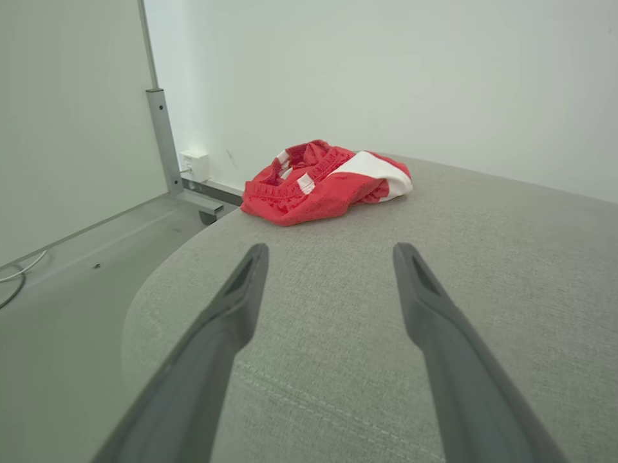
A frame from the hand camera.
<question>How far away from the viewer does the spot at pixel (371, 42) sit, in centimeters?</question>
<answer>68.7 centimeters</answer>
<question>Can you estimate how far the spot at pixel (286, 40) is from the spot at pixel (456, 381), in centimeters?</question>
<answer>87.6 centimeters</answer>
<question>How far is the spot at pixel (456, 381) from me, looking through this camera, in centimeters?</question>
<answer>6.1 centimeters</answer>
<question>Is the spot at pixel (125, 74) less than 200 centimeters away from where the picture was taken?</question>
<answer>yes</answer>
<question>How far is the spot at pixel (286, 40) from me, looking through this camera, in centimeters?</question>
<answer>77.6 centimeters</answer>
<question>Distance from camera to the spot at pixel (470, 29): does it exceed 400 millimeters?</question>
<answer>yes</answer>
